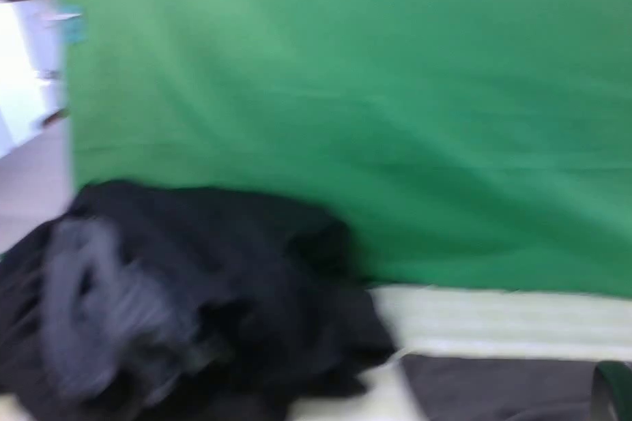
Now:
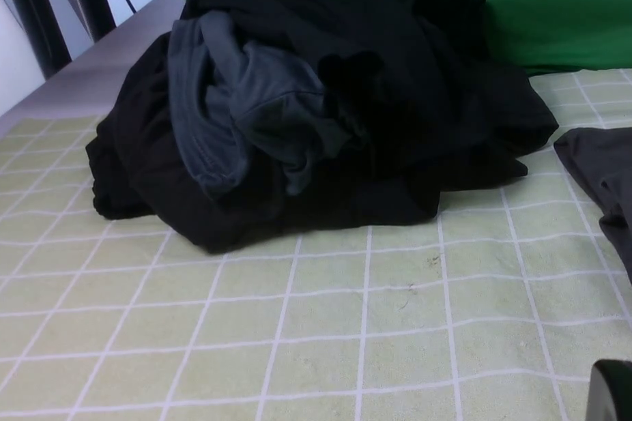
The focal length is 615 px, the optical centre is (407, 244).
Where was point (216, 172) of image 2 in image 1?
[79, 381]
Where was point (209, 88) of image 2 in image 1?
[84, 296]
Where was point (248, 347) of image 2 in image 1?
out of view
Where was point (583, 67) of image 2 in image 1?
[430, 283]
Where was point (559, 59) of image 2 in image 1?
[410, 274]
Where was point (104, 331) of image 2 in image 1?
out of view
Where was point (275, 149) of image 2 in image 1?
[142, 365]
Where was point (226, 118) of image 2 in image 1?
[97, 329]
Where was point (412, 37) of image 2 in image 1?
[283, 274]
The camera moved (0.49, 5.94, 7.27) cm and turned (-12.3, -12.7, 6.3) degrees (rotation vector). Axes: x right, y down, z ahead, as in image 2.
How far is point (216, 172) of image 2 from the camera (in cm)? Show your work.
Match in image 1: (79, 381)
Lens distortion: small
Without the rotation = (79, 381) rotated by (12.3, 12.7, -6.3) degrees = (252, 265)
Shift in y = 265 − 172 = 93 px
Pixels from centre = 265 − 244 = 21 px
Depth = (focal length × move down − pixels from centre × move ahead) / shift = (615 × 5.94 − 21 × 7.27) / 93 = (3653.1 − 152.67) / 93 = 3500.43 / 93 = 37.6 cm
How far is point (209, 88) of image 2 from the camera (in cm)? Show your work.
Match in image 1: (84, 296)
Lens distortion: small
Without the rotation = (84, 296) rotated by (12.3, 12.7, -6.3) degrees = (242, 190)
Shift in y = 190 − 88 = 102 px
Pixels from centre = 190 − 244 = -54 px
Depth = (focal length × move down − pixels from centre × move ahead) / shift = (615 × 5.94 − (-54) × 7.27) / 102 = (3653.1 − (-392.58)) / 102 = 4045.68 / 102 = 39.7 cm
